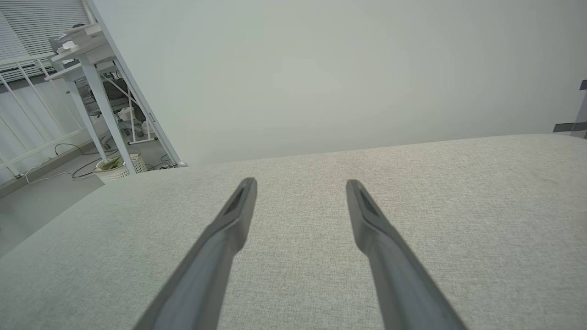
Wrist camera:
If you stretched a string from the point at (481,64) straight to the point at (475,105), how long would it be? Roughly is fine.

3 in

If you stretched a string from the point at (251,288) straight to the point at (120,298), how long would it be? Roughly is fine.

6 in

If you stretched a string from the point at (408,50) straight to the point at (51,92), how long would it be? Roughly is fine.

118 in

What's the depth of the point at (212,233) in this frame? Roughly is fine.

3 in

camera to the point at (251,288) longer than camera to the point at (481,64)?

no

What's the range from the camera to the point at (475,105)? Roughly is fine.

19 in

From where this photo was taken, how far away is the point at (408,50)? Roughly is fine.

19 in

